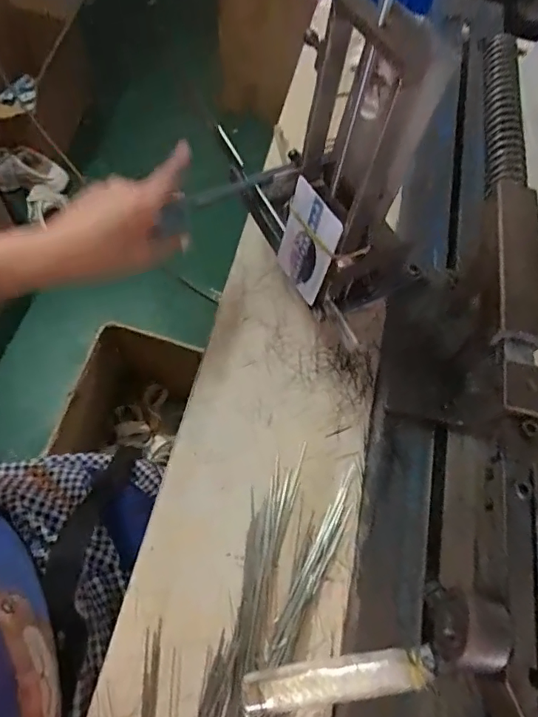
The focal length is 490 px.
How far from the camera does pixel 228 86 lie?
137.3 cm

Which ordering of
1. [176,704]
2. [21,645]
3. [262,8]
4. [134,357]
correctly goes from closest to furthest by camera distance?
[21,645] → [176,704] → [134,357] → [262,8]

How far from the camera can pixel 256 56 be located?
130.9 cm

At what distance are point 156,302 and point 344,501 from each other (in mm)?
899

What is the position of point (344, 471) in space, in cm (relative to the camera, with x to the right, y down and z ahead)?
(6.4, 9.5, 41.1)

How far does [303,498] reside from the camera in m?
0.40

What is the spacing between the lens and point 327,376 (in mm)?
448

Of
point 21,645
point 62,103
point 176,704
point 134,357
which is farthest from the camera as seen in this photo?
point 62,103

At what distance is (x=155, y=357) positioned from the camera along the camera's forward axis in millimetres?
982

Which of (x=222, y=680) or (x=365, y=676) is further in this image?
(x=222, y=680)

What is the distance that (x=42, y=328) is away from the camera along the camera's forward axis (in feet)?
3.81

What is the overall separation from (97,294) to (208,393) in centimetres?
80.5

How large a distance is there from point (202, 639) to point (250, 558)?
63 millimetres

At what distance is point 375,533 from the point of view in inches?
14.23

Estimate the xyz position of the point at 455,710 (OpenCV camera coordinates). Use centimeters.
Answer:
(11.7, 22.2, 30.6)

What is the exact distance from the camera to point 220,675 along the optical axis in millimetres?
337

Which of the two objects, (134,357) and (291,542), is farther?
(134,357)

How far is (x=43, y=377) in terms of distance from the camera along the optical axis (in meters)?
1.20

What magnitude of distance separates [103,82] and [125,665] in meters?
1.29

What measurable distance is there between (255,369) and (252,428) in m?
0.06

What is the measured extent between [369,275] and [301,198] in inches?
3.00

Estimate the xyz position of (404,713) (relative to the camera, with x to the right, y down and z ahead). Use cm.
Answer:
(8.8, 23.0, 31.6)

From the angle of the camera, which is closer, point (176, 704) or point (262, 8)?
point (176, 704)
